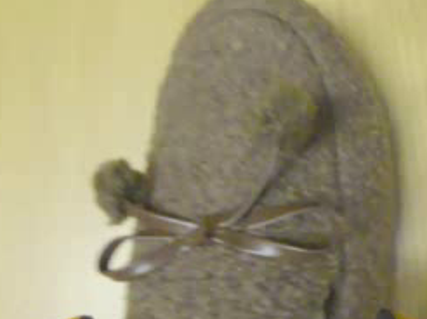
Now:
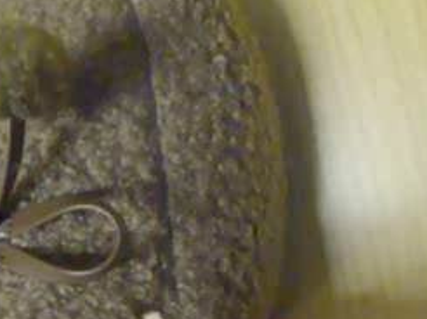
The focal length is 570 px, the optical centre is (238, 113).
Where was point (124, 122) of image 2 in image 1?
[322, 163]
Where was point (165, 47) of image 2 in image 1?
[344, 119]
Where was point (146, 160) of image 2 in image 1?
[334, 189]
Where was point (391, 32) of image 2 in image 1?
out of view
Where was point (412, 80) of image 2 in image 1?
out of view
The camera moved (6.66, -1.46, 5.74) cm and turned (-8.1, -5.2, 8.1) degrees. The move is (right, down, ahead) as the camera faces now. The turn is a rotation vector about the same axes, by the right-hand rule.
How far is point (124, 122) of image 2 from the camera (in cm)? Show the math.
Match in image 1: (322, 163)
Lens distortion: too large to triangulate
Estimated depth ≈ 12.3 cm
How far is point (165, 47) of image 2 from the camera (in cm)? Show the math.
Match in image 1: (344, 119)
Lens distortion: too large to triangulate
Estimated depth ≈ 12.5 cm
